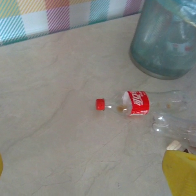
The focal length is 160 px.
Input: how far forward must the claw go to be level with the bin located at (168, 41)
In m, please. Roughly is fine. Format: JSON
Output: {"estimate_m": 0.38}
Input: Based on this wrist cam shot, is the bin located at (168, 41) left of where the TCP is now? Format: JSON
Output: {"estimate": false}
